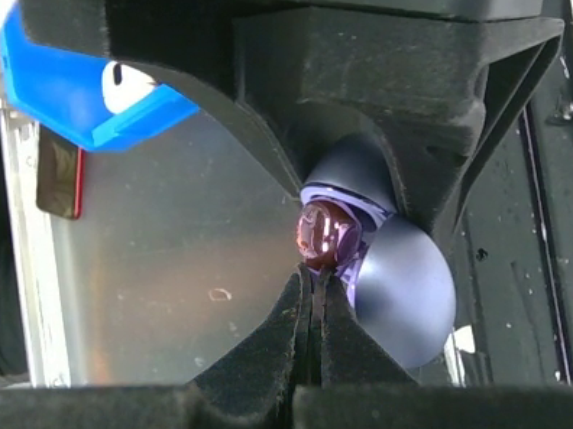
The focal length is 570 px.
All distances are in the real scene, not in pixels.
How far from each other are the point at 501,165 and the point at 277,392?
276 mm

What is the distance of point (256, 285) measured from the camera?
1.444ft

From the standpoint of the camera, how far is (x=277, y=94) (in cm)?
13.0

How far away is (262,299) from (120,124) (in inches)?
6.73

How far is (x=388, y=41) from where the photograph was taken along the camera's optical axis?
0.218ft

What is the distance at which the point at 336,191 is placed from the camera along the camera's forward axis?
0.140 meters

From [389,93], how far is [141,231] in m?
0.485

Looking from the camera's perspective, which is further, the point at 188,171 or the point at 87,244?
the point at 87,244

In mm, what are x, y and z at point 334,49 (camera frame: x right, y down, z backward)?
(6, -20, -70)

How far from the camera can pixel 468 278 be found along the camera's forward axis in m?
0.331

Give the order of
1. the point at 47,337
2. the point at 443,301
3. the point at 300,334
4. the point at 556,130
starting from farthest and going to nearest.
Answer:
the point at 47,337
the point at 556,130
the point at 443,301
the point at 300,334

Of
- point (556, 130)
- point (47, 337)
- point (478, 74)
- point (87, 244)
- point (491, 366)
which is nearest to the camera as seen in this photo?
point (478, 74)

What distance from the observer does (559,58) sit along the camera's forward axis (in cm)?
29.3

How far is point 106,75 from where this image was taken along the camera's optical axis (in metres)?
0.465

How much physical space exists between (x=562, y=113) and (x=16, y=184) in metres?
0.589

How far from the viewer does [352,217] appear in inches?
5.45

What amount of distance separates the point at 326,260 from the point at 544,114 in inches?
8.61

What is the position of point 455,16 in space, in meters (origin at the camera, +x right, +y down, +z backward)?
(0.019, -0.022, -0.062)

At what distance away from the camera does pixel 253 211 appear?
43.9cm

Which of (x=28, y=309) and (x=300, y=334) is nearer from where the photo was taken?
(x=300, y=334)

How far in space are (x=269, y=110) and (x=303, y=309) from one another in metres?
0.046

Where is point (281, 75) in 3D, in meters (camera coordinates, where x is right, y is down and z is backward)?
(-0.001, -0.031, -0.129)

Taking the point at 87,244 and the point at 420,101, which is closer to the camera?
the point at 420,101
